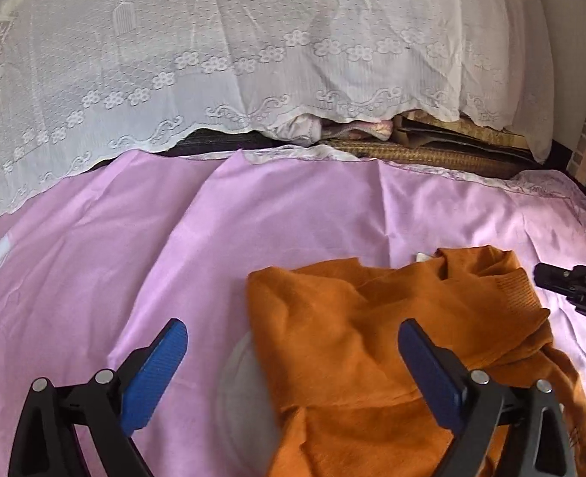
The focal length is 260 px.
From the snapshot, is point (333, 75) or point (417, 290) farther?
point (333, 75)

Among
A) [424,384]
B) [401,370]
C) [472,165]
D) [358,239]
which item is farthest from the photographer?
[472,165]

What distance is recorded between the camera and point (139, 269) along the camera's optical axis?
0.25 m

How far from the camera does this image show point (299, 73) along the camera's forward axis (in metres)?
0.44

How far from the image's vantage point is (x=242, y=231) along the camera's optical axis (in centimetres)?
30.4

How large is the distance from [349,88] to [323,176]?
0.22 metres

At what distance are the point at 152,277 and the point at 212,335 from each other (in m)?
0.08

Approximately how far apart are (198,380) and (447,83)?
0.60 m

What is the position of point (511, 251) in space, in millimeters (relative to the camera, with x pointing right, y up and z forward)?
(252, -12, 227)

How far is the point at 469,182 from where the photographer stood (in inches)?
14.73

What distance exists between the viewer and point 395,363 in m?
0.15

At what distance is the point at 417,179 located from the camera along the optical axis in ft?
1.22

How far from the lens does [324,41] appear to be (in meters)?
0.39

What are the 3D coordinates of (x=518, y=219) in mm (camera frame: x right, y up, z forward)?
(360, 35, 305)

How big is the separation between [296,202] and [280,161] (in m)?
0.11

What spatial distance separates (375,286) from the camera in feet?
0.70

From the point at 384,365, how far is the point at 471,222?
0.27 metres

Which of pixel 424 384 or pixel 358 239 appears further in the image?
pixel 358 239

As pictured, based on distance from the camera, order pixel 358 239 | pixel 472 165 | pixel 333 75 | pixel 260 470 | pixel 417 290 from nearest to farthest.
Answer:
pixel 260 470, pixel 417 290, pixel 358 239, pixel 333 75, pixel 472 165

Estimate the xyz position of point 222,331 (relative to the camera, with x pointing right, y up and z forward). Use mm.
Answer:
(-57, -74, 198)

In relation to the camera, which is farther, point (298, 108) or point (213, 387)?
point (298, 108)

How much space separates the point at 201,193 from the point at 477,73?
0.61 metres

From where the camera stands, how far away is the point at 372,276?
23.2 cm
